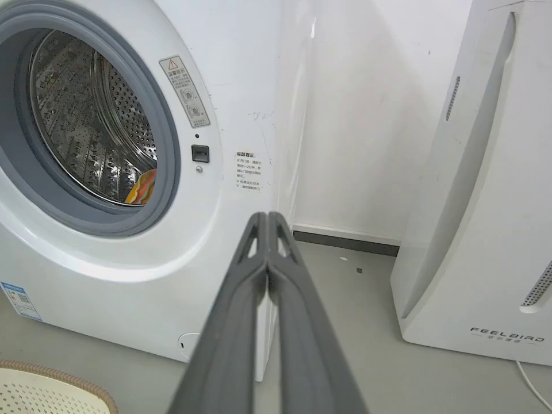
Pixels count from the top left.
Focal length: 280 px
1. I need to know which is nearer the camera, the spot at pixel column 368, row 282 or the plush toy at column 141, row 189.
plush toy at column 141, row 189
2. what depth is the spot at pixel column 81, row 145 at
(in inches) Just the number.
23.2
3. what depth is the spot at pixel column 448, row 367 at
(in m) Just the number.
0.636
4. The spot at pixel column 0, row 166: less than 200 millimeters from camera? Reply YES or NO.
NO
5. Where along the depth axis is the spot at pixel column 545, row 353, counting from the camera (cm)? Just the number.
60.4
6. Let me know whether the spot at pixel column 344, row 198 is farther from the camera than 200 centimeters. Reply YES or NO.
NO
